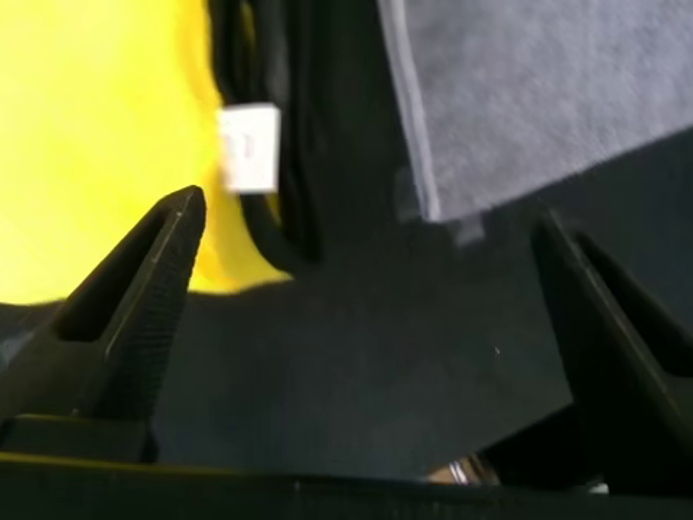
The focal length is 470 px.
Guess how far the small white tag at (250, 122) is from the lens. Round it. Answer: 13 cm.
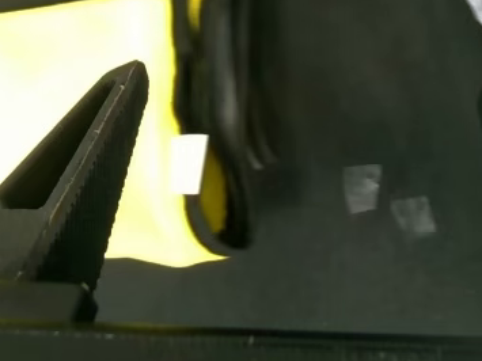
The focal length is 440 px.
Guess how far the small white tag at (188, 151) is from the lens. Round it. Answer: 17 cm.
